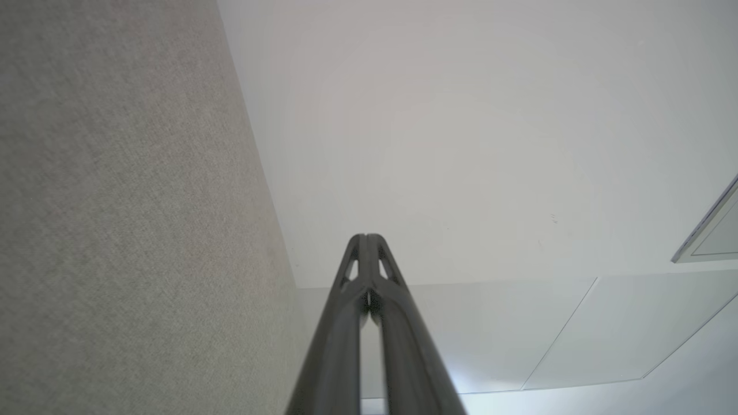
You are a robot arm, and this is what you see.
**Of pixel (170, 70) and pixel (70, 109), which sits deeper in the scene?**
pixel (170, 70)

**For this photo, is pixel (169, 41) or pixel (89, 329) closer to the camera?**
pixel (89, 329)

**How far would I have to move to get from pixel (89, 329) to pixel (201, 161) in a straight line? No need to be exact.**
around 149 millimetres

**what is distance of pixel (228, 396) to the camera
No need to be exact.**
around 277 millimetres

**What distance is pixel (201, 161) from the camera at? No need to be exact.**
around 253 millimetres

